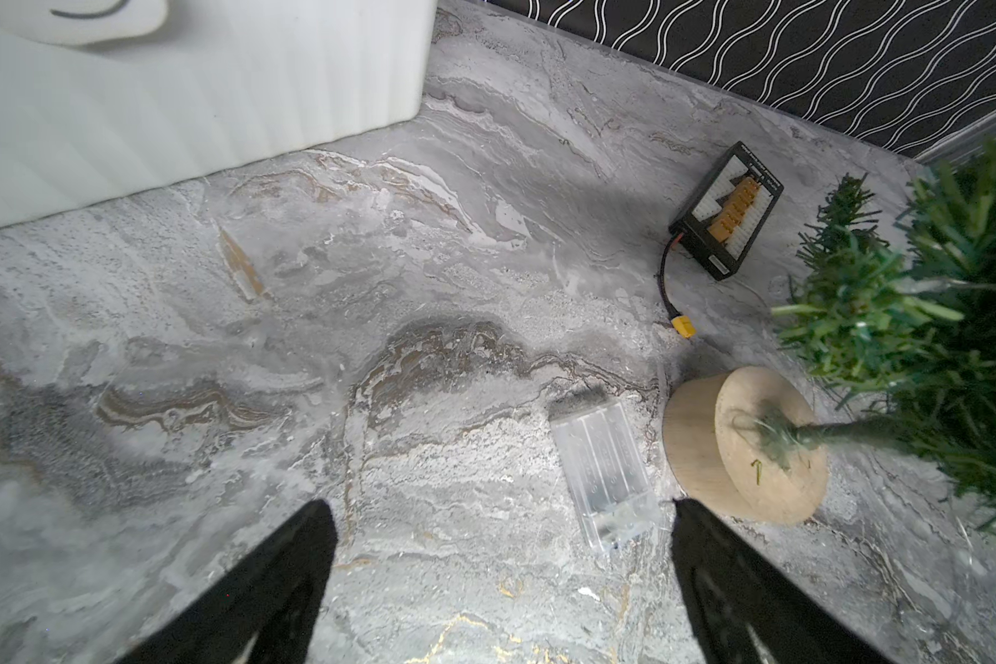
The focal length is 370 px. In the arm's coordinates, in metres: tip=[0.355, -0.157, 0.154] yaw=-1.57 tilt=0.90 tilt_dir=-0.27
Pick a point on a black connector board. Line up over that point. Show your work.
Black connector board: at (728, 217)
Going straight down, the gripper lands at: (428, 498)
Error right in the picture ≈ 0.255 m
Error up in the picture ≈ 0.222 m
Picture right, in the arm's axes = (cos(yaw), sin(yaw)) = (cos(-1.57), sin(-1.57)) = (0.001, -1.000)
Picture up, in the arm's axes = (-sin(yaw), cos(yaw)) = (1.000, 0.001)
Move = error right · picture right + error up · picture up = 0.255 · (0.001, -1.000) + 0.222 · (1.000, 0.001) = (0.222, -0.255) m
Target = tip + move = (0.355, -0.157) + (0.222, -0.255) = (0.577, -0.412) m
Distance to move = √(0.222² + (-0.255)²) = 0.338 m
Lined up to begin with (within 0.02 m)? 0.338 ≥ 0.02, so no
